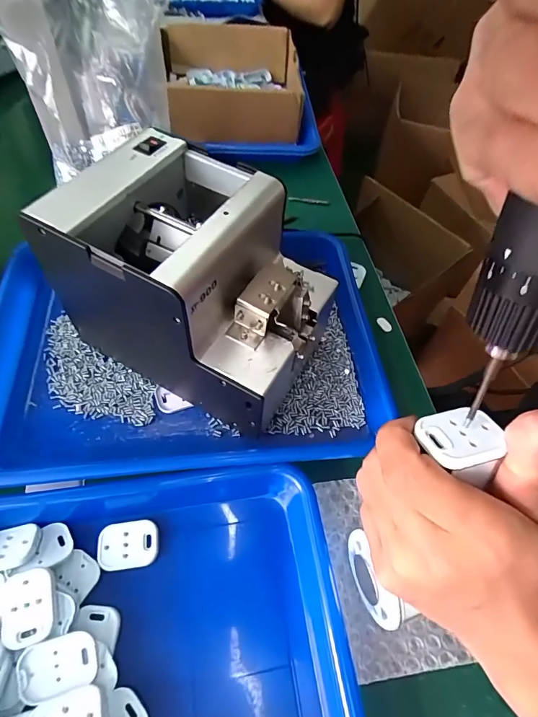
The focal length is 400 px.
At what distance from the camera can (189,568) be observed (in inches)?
11.19

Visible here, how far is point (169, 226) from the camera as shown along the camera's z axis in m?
0.28

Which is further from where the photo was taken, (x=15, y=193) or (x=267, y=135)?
(x=15, y=193)

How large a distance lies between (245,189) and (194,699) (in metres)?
0.32

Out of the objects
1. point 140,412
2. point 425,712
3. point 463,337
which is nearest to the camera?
point 425,712

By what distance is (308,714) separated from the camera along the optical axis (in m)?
0.25

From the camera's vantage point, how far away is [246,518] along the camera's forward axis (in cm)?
30.8

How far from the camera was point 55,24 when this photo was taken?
344 millimetres

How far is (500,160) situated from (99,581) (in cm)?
30.8

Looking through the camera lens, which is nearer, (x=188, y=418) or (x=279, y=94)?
(x=188, y=418)

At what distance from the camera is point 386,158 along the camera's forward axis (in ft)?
5.10

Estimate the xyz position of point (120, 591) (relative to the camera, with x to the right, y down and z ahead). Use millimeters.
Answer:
(-97, 152, 263)

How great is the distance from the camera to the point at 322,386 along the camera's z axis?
36.0 centimetres

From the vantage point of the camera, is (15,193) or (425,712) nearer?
(425,712)

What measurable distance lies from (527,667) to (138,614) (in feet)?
0.71

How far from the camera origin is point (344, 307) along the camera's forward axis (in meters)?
0.41

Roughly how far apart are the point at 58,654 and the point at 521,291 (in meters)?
0.30

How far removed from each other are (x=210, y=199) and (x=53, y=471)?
231mm

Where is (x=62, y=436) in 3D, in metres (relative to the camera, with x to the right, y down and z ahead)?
(-0.162, 0.061, 0.316)

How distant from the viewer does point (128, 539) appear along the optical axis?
0.28 m

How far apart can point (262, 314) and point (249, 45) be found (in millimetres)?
557

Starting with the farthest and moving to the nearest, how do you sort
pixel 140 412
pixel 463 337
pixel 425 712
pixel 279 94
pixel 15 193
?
1. pixel 463 337
2. pixel 15 193
3. pixel 279 94
4. pixel 140 412
5. pixel 425 712

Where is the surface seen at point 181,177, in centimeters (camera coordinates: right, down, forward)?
(-6.7, -13.7, 30.7)
